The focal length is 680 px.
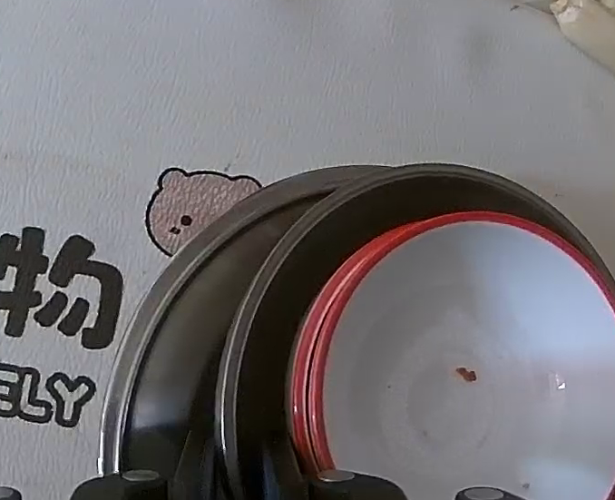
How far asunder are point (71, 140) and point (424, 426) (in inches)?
5.39

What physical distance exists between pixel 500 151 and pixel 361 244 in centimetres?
13.0

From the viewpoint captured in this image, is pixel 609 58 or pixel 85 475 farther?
pixel 609 58

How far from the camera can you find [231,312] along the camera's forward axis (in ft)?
0.519

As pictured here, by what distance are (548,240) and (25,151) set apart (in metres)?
0.155

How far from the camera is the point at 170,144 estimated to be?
0.708 ft

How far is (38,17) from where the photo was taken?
0.691 feet

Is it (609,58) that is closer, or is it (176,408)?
(176,408)

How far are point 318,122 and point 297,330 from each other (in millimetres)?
112

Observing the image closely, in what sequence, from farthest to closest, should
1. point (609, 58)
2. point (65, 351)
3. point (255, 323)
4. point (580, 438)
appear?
point (609, 58)
point (65, 351)
point (580, 438)
point (255, 323)

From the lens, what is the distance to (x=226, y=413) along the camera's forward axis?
0.442 ft

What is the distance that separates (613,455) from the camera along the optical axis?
0.524 ft

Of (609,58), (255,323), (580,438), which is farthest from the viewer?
(609,58)

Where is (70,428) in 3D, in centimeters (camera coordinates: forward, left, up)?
(18.2, 6.8, -5.2)

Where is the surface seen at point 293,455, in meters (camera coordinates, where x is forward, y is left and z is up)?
(0.134, 0.002, -0.042)

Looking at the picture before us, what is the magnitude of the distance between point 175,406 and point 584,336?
107 millimetres

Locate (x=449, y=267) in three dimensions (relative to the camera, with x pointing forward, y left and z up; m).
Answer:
(0.166, -0.035, -0.004)

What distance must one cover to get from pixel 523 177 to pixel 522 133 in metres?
0.020

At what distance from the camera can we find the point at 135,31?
22.2 cm

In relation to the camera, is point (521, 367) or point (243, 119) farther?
point (243, 119)

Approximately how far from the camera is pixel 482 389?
170mm

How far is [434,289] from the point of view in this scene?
0.167 meters

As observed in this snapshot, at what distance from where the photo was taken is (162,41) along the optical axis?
0.736 ft
